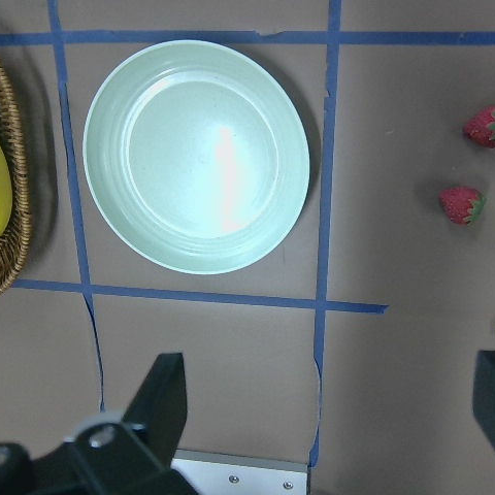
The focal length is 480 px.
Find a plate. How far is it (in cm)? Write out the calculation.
Pixel: (197, 150)
Endpoints: (196, 41), (196, 272)
Span in pixels = 272 − 41 = 231 px
Actual span ≈ 19.6 cm
Distance = focal length × actual span / span in pixels = 480 × 19.6 / 231 = 40.7 cm
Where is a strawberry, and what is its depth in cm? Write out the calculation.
Pixel: (490, 128)
Endpoints: (485, 147), (493, 106)
Span in pixels = √((493 − 485)² + (147 − 106)²) = 42 px
Actual span ≈ 3.0 cm
Distance = focal length × actual span / span in pixels = 480 × 3.0 / 42 = 34.3 cm
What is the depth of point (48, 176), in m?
0.453
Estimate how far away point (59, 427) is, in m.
0.549
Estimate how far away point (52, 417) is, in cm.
54.5
